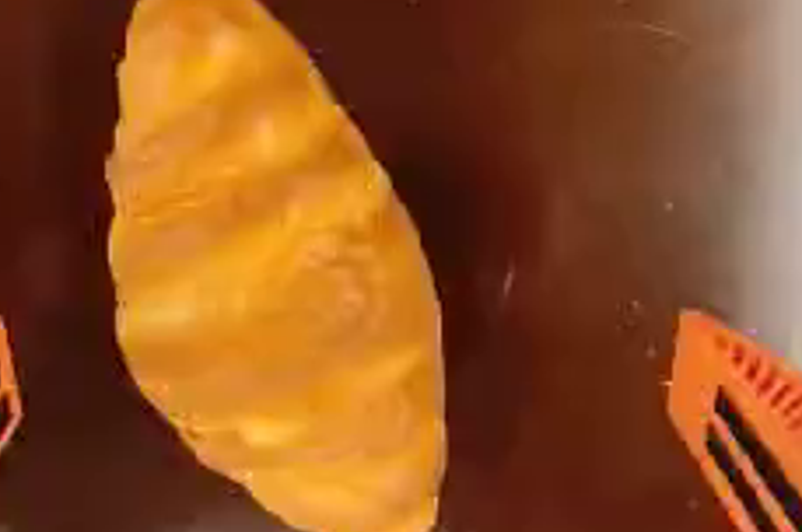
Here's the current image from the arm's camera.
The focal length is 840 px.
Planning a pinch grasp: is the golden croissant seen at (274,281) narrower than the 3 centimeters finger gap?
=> No
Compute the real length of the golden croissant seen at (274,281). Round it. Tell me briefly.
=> Probably 11 centimeters.
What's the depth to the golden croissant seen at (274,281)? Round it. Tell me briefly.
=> The camera is 16 centimeters from the golden croissant seen at (274,281).
